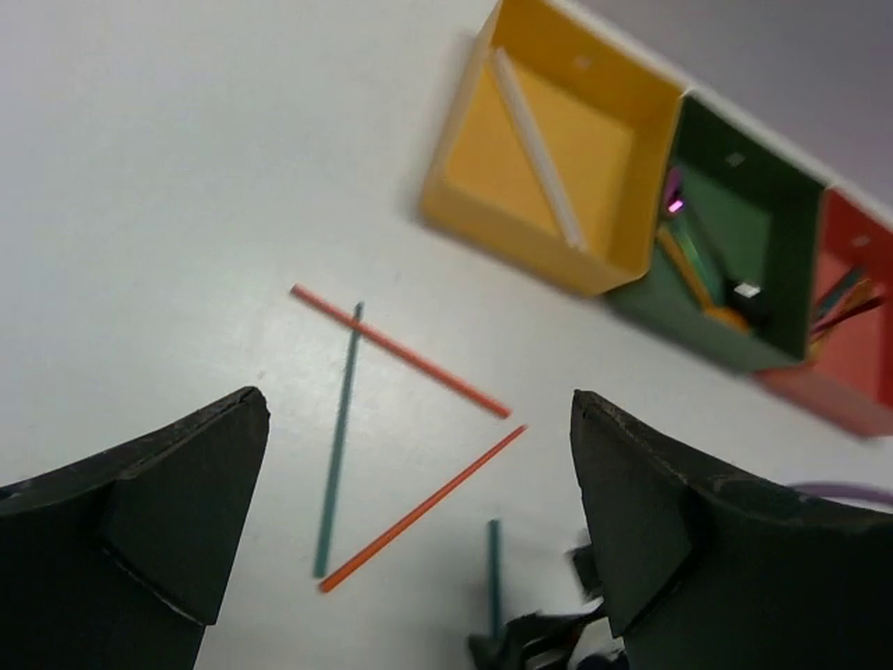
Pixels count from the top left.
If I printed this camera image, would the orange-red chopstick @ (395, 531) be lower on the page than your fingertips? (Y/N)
Y.
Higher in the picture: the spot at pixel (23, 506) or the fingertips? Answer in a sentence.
The fingertips are higher in the picture.
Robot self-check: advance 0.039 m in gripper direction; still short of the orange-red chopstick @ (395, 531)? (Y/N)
Y
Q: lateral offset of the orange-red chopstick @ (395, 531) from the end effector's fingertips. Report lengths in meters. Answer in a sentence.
Centering the tool tip on the orange-red chopstick @ (395, 531) calls for a sideways translation of 0.023 m to the left.
